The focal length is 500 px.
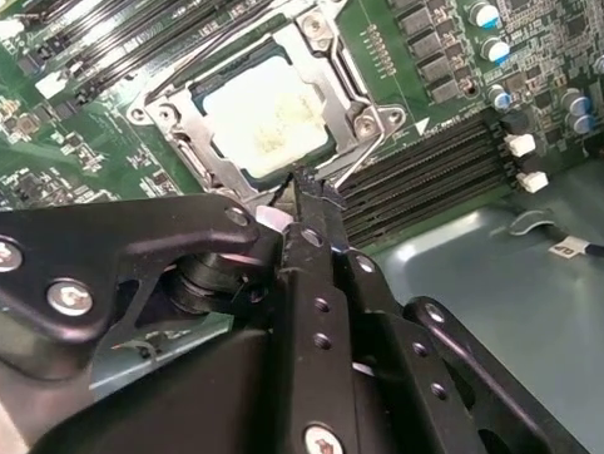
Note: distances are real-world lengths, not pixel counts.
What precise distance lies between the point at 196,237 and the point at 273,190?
12.9cm

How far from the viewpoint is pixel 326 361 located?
78mm

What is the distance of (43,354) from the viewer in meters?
0.06

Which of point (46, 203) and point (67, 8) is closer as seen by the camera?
point (67, 8)

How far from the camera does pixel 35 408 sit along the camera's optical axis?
62 mm

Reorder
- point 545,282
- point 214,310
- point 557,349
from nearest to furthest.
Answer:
point 214,310 < point 557,349 < point 545,282

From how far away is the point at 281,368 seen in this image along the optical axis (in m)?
0.07

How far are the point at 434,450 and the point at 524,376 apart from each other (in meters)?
0.12

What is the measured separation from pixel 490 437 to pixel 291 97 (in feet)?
0.47

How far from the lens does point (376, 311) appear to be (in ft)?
0.35

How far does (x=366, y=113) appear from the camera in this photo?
0.21 meters

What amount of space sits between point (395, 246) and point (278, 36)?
117 mm

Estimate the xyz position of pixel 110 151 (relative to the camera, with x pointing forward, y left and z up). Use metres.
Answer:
(0.217, 0.085, 0.034)

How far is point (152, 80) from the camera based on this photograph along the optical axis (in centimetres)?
19.9

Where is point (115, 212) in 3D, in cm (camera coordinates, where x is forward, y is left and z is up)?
(9.0, 3.4, 0.3)

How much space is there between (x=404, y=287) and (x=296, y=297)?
0.15m

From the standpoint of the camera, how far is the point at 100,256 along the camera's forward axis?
7.8cm

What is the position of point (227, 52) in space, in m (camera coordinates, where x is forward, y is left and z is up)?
(0.193, 0.029, 0.068)

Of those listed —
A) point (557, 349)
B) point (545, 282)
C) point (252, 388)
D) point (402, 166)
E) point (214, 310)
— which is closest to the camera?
point (252, 388)

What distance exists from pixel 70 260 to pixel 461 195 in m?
0.20

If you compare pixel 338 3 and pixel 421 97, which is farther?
pixel 421 97

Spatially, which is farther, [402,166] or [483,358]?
[402,166]

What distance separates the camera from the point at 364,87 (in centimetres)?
20.2
